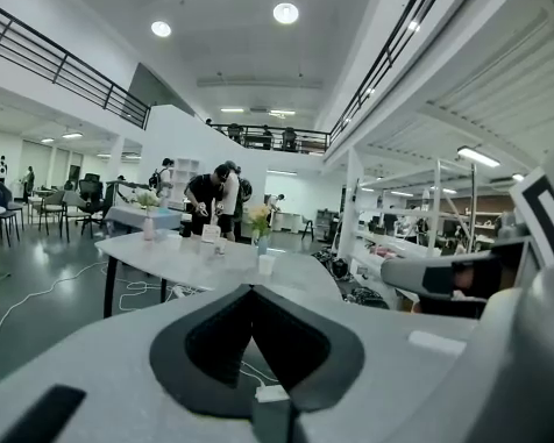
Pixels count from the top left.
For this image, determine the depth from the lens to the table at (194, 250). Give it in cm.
Roughly 89.5 cm.

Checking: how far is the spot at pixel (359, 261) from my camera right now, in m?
Roughly 2.983 m.

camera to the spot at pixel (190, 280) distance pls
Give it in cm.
Roughly 58.1 cm.

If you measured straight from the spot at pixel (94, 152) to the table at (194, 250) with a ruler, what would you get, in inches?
Roughly 215.8 in.

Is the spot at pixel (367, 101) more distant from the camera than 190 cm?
Yes.

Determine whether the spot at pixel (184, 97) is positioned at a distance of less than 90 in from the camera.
No.

